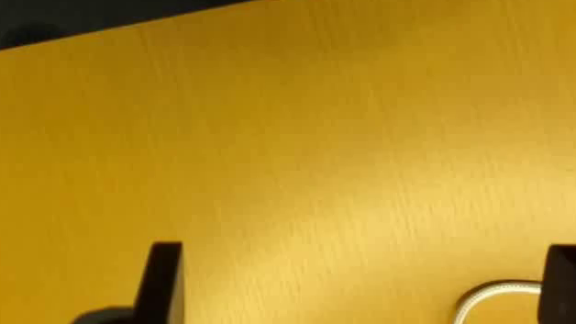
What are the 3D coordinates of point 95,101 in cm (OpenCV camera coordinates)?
(-12.4, -3.9, 42.6)

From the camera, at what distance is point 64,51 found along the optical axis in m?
0.422

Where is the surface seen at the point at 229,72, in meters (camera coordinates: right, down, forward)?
(-0.036, -0.055, 0.415)

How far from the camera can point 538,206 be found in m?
0.411

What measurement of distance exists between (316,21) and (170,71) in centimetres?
9.5

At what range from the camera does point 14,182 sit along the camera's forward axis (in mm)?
441

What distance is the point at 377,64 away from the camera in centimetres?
40.6

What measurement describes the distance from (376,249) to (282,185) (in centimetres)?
7.1

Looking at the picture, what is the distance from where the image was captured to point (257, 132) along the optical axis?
420 millimetres

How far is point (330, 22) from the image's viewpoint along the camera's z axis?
1.325 ft

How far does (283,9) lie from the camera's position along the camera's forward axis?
0.405 m

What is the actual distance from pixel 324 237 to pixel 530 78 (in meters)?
0.153

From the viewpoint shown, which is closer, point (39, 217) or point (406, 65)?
point (406, 65)

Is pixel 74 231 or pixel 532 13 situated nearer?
pixel 532 13

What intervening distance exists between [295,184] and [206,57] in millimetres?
97

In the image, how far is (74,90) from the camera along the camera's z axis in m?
0.426

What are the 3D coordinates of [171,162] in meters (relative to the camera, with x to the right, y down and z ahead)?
(-0.075, 0.000, 0.428)

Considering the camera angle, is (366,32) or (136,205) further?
(136,205)

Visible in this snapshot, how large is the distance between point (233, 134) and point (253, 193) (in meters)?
0.040

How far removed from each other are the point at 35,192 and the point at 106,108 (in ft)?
0.254

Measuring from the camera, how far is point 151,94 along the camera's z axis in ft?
1.383
